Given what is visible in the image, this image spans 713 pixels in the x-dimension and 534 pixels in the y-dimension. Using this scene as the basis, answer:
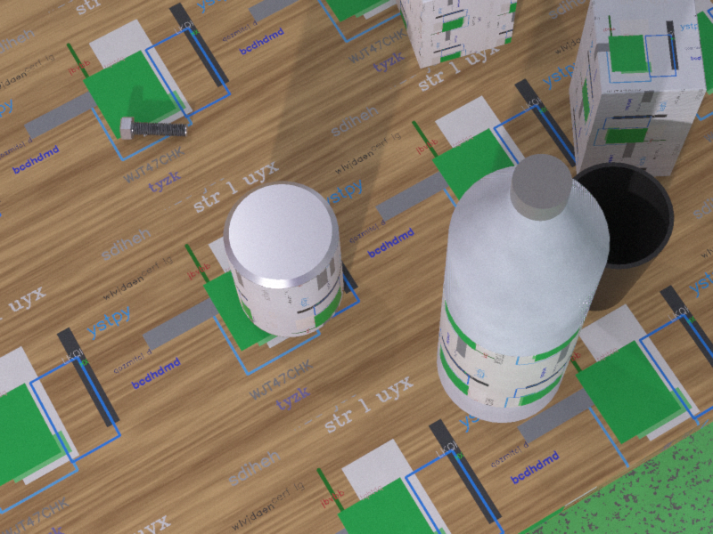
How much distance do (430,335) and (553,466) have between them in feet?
0.405

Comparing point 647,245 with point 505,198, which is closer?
point 505,198

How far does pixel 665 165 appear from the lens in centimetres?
107.2

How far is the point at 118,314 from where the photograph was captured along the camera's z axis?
1.064 m

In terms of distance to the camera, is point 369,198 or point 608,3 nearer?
point 608,3

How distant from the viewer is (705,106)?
1.110 metres

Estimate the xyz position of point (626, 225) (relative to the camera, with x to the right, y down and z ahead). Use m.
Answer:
(0.183, -0.028, 1.029)

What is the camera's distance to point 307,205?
97.0 centimetres

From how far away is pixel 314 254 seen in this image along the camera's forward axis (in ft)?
3.145

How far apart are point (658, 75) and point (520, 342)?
22.1cm

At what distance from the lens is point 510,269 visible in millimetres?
794

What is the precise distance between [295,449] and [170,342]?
0.385 ft

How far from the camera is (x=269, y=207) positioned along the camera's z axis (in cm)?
97.0

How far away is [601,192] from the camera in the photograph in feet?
3.283

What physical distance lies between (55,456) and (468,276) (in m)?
0.362

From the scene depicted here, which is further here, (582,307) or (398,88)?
(398,88)

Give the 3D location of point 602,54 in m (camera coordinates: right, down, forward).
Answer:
(0.158, -0.137, 0.972)

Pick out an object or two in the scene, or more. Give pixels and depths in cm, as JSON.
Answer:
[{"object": "box", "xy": [636, 83], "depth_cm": 96.5}, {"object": "bottle", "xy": [518, 287], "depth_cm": 80.1}]
